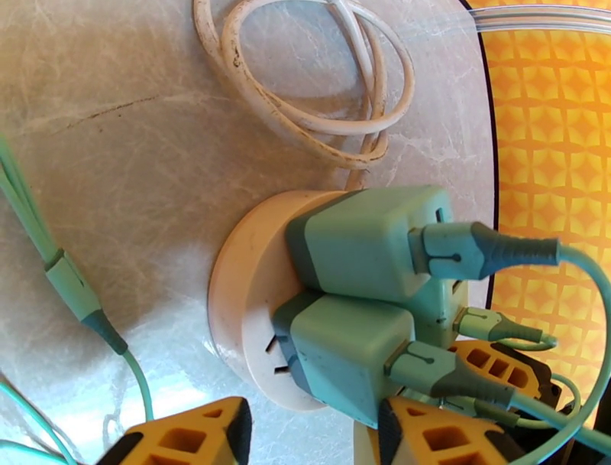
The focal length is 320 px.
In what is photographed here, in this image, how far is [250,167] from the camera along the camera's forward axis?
133 mm

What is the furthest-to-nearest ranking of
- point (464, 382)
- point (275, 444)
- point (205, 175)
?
1. point (275, 444)
2. point (205, 175)
3. point (464, 382)

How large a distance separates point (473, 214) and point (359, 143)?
0.789ft

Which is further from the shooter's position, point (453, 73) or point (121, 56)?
point (453, 73)

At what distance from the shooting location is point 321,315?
0.337 ft

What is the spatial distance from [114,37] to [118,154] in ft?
0.155

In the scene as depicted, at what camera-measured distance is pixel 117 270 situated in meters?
0.099

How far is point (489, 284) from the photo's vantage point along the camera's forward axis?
498 mm

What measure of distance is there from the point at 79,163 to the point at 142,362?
7.8 centimetres

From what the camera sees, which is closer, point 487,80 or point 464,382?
point 464,382

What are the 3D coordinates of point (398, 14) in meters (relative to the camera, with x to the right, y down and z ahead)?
(0.074, -0.188, 0.201)

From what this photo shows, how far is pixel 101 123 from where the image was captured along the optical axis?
86 mm

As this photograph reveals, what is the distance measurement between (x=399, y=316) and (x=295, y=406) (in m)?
0.071

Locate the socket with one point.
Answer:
[243,306]

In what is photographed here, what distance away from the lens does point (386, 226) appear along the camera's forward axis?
0.083 m

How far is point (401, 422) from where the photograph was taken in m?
0.071

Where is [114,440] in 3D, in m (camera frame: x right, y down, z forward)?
(-0.082, 0.083, 0.096)

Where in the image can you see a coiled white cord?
(305, 92)

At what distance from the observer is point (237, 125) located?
0.410 ft
